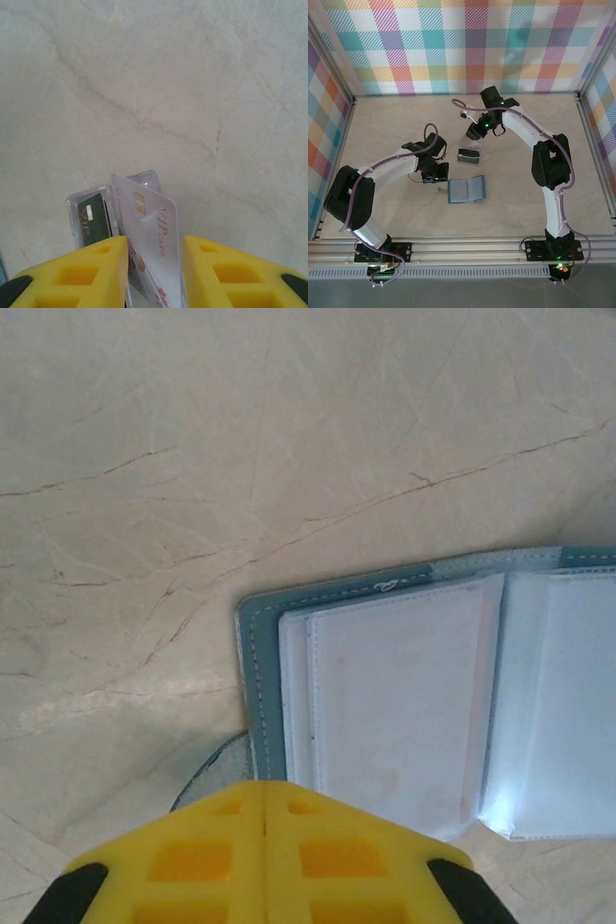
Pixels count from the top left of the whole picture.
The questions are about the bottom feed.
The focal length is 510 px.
The distance between the lens and the point at 522,343 is 14 cm.
The card holder at 396,694 has a depth from the camera of 15 cm.
Measured from the camera, the point at 377,391 is 13 cm away.
Judging by eye, the point at 460,810 is 18 cm from the camera.
Relative to the camera, the point at 258,351 sits at a depth of 11 cm.
